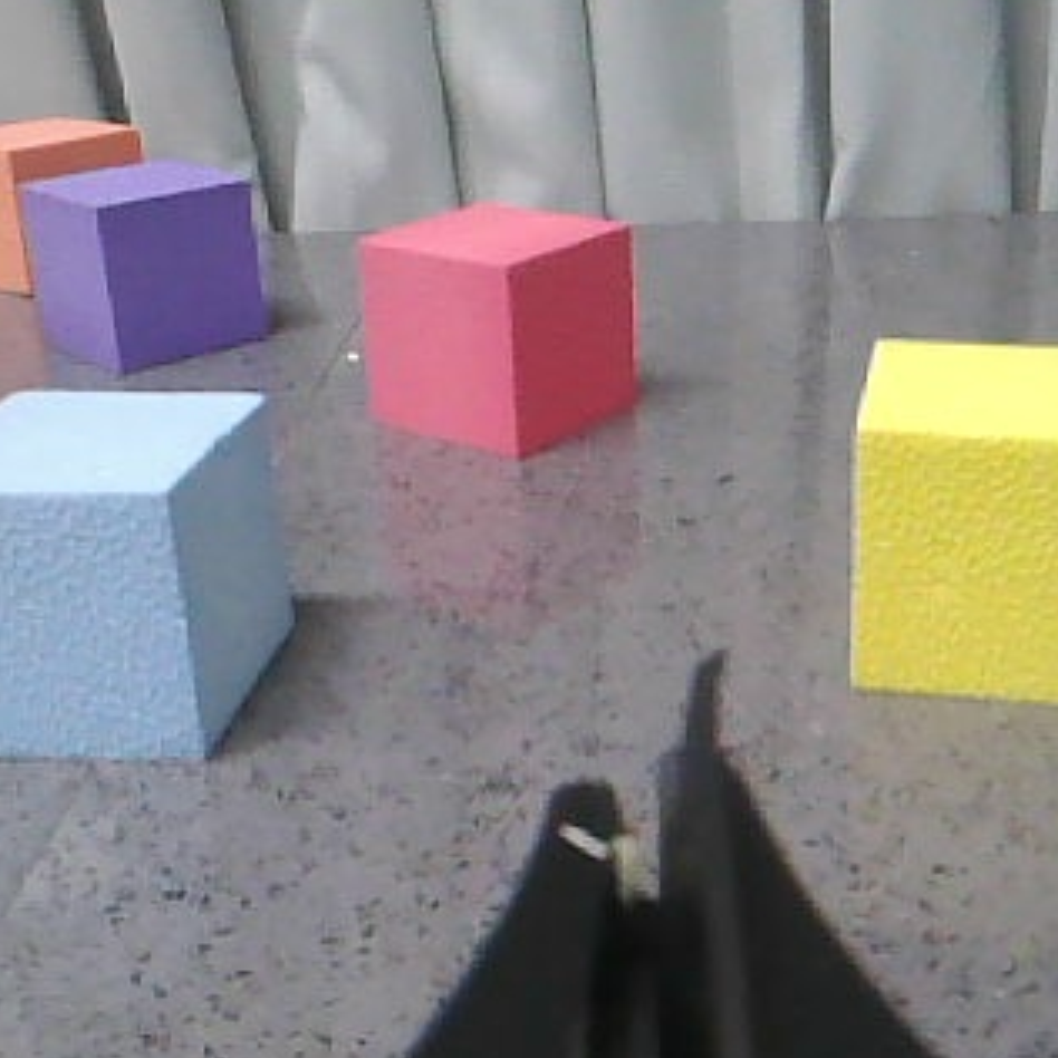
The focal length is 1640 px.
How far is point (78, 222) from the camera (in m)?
0.57
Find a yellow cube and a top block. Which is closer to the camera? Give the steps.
Yellow cube: at (1009, 457), depth ≈ 32.9 cm
Top block: at (493, 303), depth ≈ 47.8 cm
Compare the depths: 32.9 < 47.8
Closer: yellow cube
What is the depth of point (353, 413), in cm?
53.7
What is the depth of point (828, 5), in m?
0.75
